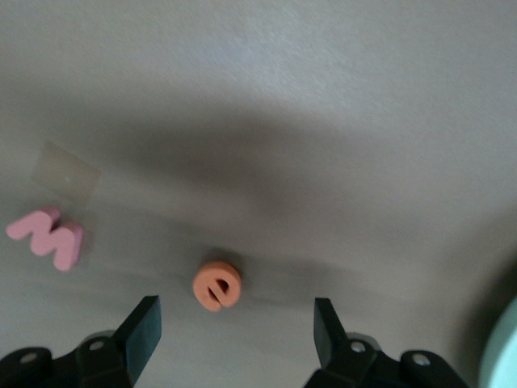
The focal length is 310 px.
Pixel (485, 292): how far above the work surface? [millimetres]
Its height is 0 mm.
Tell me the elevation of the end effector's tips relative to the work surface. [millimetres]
I'd estimate 16 mm.
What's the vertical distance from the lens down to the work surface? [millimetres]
The camera is at 156 mm.
